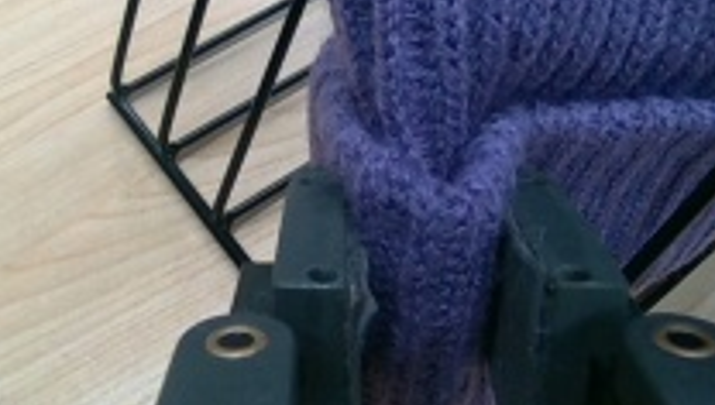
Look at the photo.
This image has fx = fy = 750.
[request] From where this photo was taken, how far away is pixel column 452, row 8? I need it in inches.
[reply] Approx. 3.1 inches.
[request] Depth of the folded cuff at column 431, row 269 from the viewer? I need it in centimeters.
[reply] Approx. 8.7 centimeters.
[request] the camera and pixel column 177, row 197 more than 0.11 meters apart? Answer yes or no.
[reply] Yes.
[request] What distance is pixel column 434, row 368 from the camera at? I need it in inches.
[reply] Approx. 3.7 inches.
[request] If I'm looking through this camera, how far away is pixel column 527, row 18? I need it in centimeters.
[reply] Approx. 8.3 centimeters.
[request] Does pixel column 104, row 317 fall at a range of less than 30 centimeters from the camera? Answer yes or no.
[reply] Yes.
